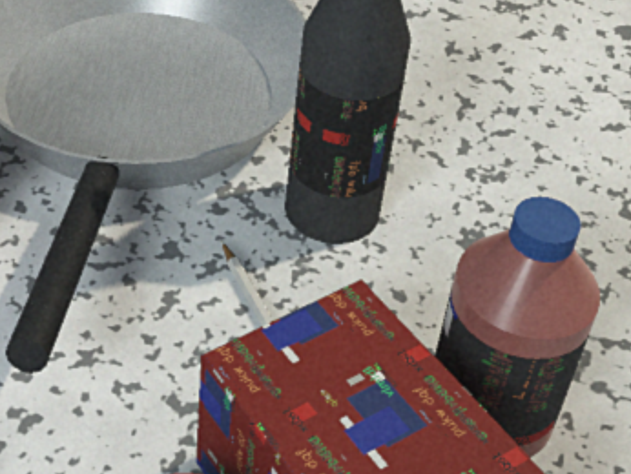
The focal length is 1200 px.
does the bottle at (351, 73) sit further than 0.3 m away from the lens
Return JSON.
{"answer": true}

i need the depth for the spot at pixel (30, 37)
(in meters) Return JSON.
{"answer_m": 0.848}

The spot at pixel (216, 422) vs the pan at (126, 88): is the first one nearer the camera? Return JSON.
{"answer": true}

